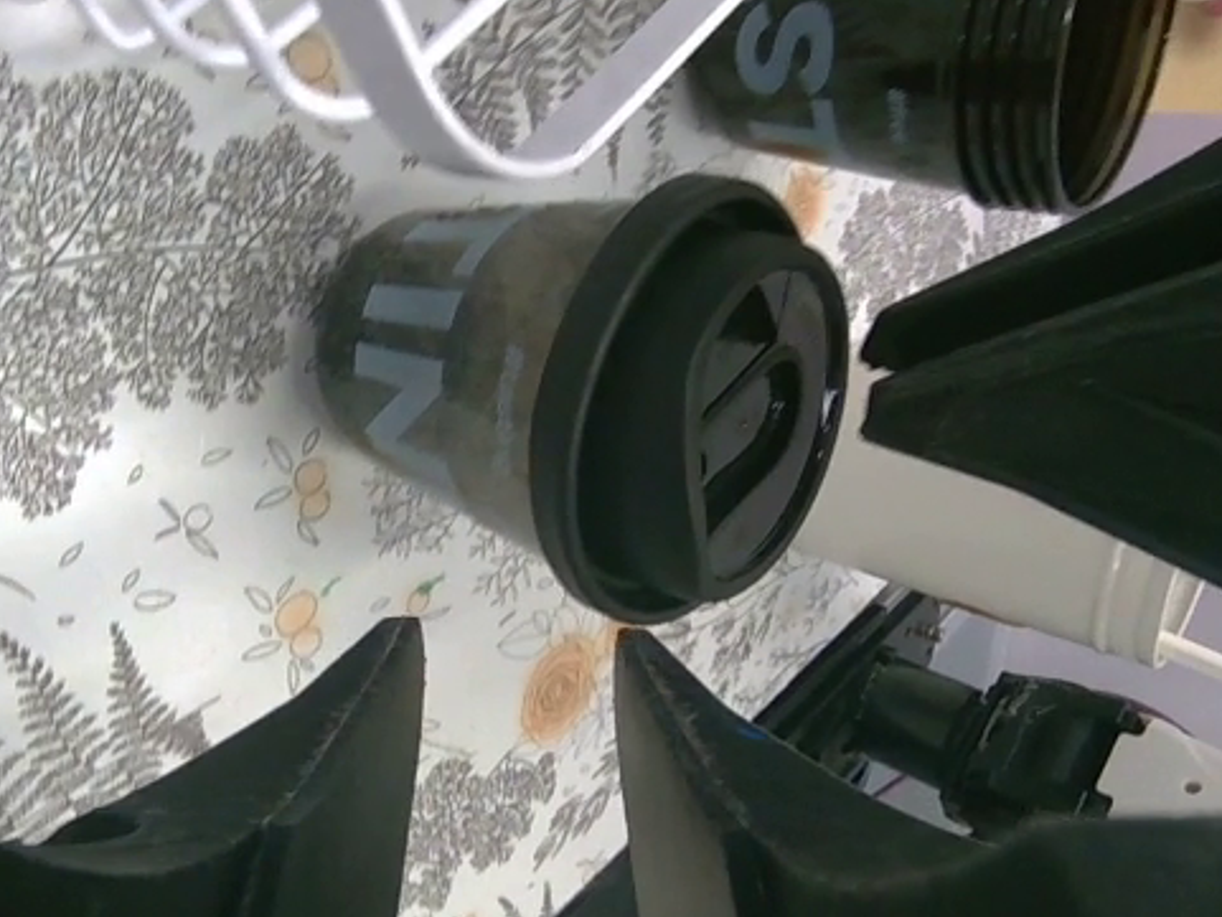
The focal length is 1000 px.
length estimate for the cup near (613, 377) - 10.8 cm.
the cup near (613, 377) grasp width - 7.7 cm.
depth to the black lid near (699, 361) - 16.5 cm.
